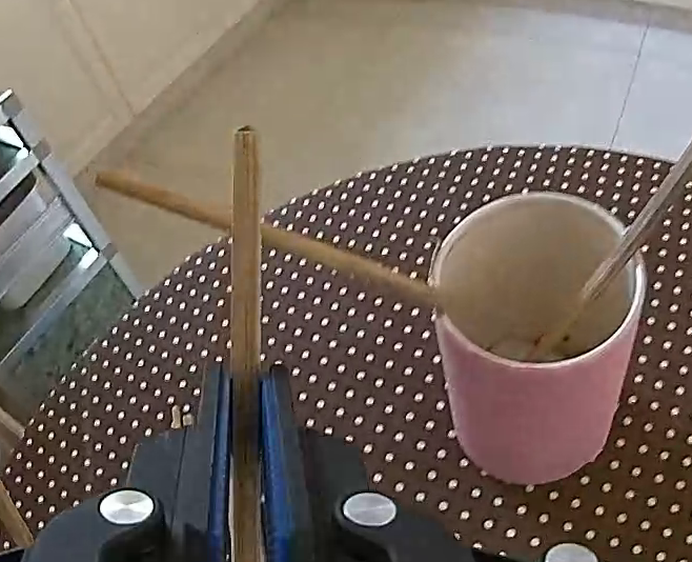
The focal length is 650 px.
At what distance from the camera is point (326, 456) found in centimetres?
9.9

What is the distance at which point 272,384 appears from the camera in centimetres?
11.5

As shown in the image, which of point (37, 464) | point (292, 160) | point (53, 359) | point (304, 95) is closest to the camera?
point (37, 464)

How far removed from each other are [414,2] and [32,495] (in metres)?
1.957

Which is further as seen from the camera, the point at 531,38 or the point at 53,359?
the point at 531,38

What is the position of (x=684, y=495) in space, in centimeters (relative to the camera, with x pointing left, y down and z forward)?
(-15.9, 10.0, 26.1)

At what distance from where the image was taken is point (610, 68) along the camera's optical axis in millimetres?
1533

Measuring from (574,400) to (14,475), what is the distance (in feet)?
1.035

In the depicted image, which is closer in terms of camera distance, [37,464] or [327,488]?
[327,488]

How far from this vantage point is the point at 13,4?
131.4 cm

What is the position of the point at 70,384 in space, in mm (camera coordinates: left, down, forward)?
(172, 69, 383)

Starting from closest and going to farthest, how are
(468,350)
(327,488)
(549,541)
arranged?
(327,488) → (468,350) → (549,541)

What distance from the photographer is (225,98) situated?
184.1cm

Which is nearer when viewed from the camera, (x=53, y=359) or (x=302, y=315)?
(x=302, y=315)

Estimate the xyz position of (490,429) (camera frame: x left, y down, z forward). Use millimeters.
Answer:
(-60, 61, 258)

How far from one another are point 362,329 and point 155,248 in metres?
1.223

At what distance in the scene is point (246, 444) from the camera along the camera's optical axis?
118 millimetres

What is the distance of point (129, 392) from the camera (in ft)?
1.215

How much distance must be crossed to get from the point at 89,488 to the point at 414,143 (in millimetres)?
1309

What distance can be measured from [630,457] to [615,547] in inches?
1.76

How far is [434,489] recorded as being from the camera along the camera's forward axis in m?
0.296

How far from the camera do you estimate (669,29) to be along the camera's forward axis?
5.172 feet

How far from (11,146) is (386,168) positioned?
2.220ft
